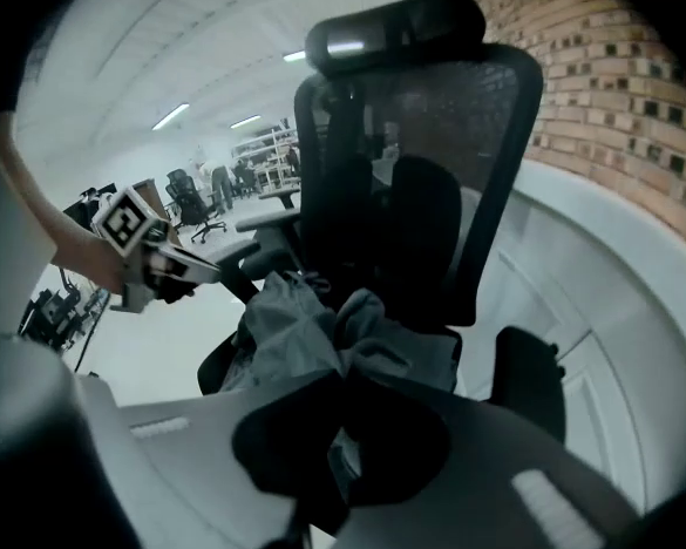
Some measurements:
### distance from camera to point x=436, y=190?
around 26.9cm

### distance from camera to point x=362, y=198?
around 36.2cm

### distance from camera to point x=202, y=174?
around 304.4cm

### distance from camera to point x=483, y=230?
around 24.4cm

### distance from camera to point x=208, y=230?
around 232.2cm

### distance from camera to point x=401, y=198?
around 31.3cm

